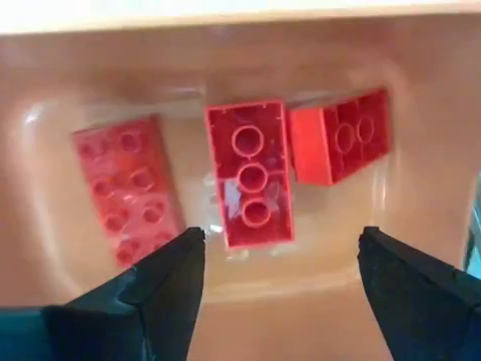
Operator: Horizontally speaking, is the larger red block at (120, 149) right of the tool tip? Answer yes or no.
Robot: no
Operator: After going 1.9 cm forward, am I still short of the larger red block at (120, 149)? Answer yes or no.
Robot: yes
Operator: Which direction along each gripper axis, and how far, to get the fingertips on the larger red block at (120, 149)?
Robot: left 6.9 cm; up 2.1 cm; forward 4.3 cm
